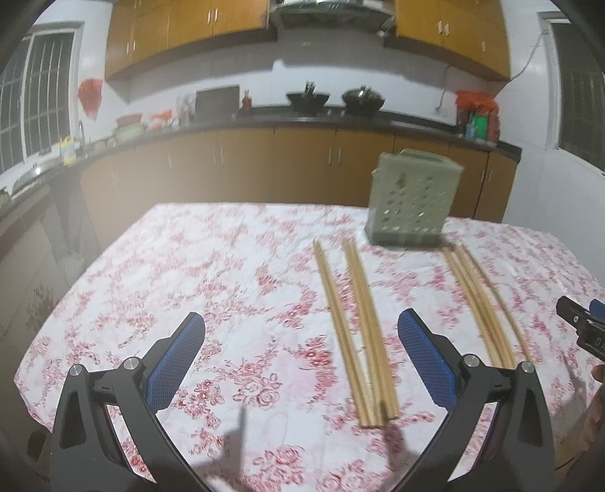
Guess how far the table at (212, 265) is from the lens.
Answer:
roughly 309 millimetres
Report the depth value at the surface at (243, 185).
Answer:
roughly 1533 millimetres
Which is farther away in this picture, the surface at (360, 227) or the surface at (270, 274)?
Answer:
the surface at (360, 227)
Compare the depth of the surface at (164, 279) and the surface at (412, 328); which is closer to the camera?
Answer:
the surface at (412, 328)
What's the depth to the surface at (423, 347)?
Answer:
roughly 83 millimetres
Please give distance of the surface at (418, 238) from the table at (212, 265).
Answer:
roughly 322 millimetres
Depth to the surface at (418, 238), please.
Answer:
roughly 352 millimetres
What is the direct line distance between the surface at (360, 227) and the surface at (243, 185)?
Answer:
roughly 1293 millimetres
